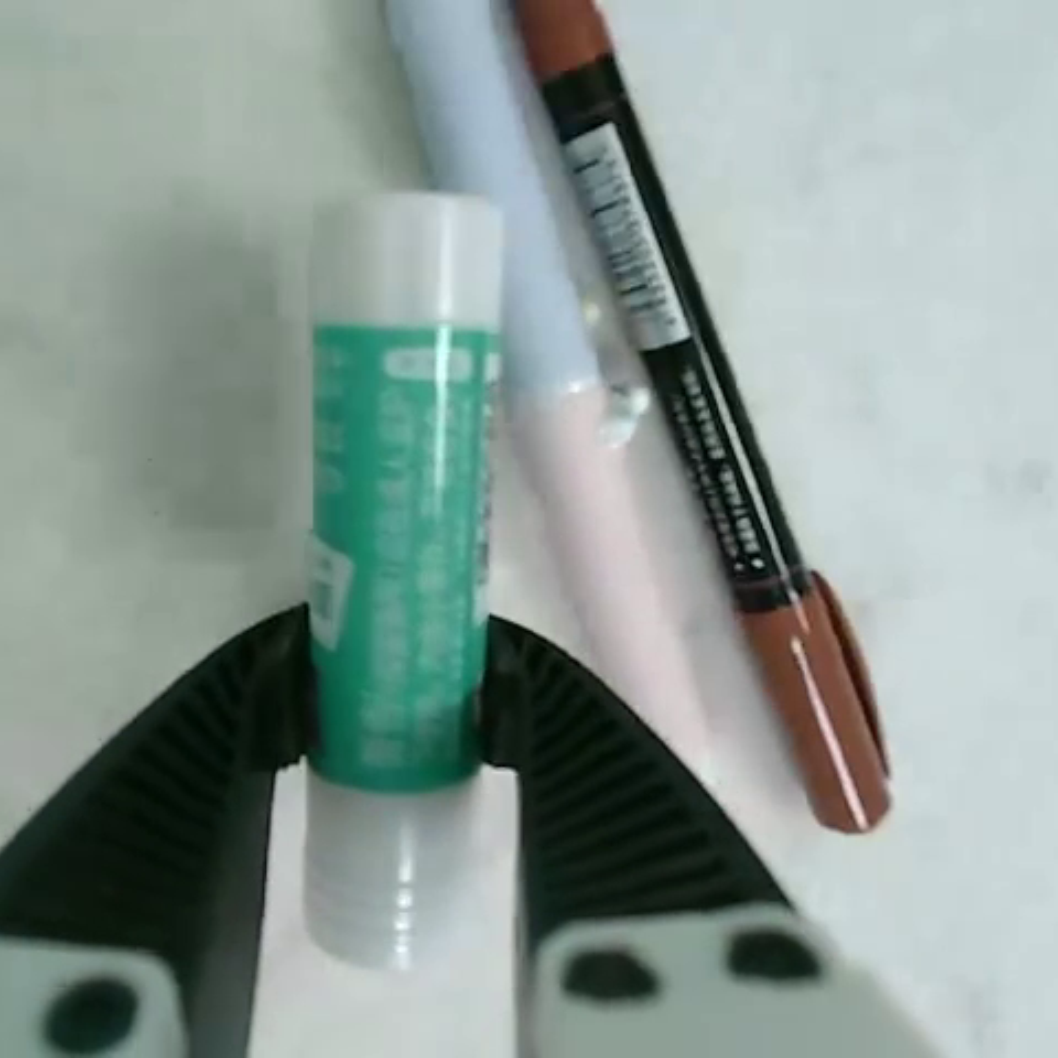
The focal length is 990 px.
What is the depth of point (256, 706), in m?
0.12
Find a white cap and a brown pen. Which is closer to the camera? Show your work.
White cap: pixel (386, 854), depth ≈ 13.0 cm
Brown pen: pixel (794, 618), depth ≈ 17.0 cm
Comparison: 13.0 < 17.0
Closer: white cap
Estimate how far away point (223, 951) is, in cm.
9.1
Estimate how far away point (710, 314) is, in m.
0.17
